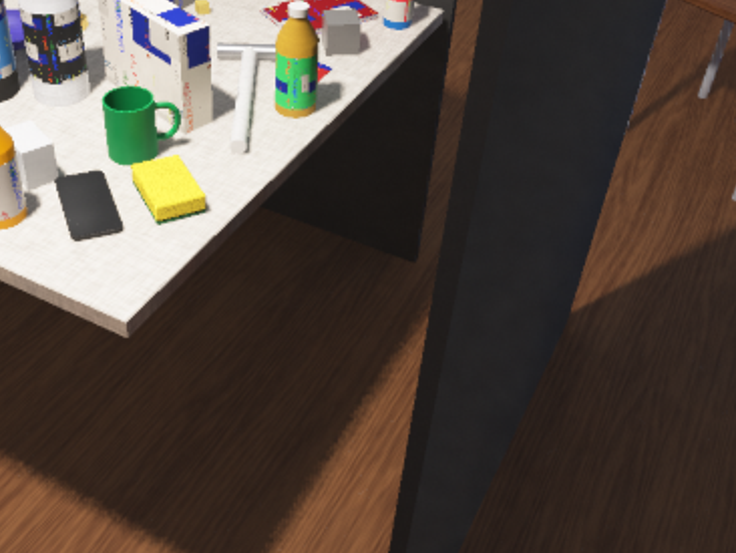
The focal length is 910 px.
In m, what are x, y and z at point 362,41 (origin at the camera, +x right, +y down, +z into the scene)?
(-0.009, -0.419, 1.621)

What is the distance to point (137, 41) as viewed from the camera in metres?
1.333

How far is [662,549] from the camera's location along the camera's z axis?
165.1 cm

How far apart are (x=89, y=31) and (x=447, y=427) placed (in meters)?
1.017

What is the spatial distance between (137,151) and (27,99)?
267 mm

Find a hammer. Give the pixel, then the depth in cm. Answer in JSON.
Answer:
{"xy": [244, 85], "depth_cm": 142.5}

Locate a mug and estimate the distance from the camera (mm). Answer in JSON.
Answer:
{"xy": [133, 127], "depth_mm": 1241}

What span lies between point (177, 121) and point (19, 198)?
261 millimetres

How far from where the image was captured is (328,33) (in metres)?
1.543

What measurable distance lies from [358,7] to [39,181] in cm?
75.0

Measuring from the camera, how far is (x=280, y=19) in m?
1.644

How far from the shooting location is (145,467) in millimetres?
1671

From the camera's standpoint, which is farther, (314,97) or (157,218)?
(314,97)

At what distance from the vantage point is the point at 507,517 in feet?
5.475

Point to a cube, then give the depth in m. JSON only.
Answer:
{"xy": [340, 33], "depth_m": 1.547}

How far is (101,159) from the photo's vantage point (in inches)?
50.67

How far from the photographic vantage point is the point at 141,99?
1.286m

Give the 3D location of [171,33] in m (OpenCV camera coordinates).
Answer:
(-0.275, -0.342, 1.256)
